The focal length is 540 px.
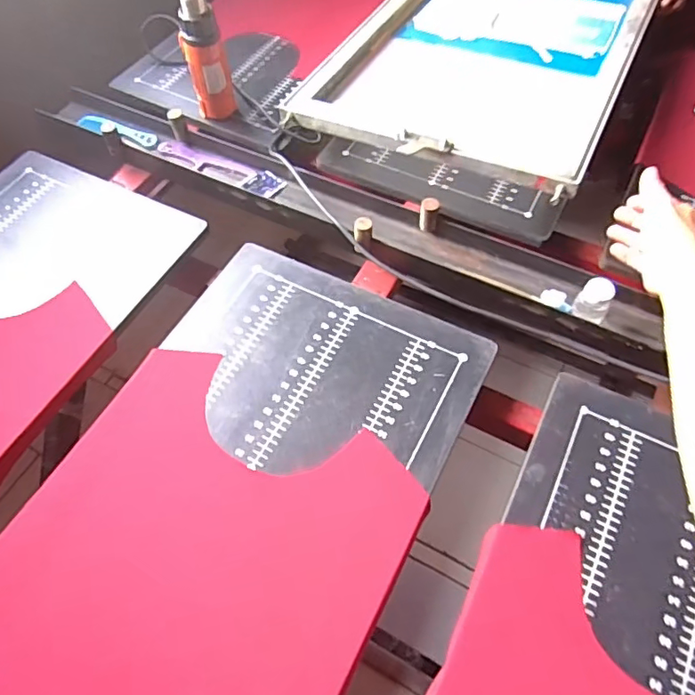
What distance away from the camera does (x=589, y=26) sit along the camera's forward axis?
0.987m

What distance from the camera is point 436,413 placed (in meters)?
0.661

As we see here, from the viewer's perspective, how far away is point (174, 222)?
846mm

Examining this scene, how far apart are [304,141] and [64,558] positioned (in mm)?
749

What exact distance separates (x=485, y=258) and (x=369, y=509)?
40.4cm

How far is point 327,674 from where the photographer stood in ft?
1.748

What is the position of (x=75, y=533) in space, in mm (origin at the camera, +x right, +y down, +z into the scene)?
(-305, 208, 609)

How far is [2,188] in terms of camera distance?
0.921m

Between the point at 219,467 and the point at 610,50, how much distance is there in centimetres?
96.2

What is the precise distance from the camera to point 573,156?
74.4 cm

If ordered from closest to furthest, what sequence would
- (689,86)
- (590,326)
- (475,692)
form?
(475,692) < (590,326) < (689,86)

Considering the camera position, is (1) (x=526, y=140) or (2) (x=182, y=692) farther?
(1) (x=526, y=140)

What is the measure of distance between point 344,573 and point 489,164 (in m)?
0.564

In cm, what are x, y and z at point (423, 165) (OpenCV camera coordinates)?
(12.9, -31.0, 90.6)

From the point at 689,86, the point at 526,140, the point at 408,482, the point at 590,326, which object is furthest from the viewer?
the point at 689,86

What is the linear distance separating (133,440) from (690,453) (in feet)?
1.889

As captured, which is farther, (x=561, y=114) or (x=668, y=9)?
(x=668, y=9)

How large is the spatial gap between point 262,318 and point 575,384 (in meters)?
0.415

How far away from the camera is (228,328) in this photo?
0.737 metres

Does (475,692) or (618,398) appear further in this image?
(618,398)

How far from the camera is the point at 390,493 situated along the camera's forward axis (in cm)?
60.9

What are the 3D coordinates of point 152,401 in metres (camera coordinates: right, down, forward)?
(-0.247, 0.068, 0.681)

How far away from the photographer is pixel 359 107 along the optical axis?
0.886 metres
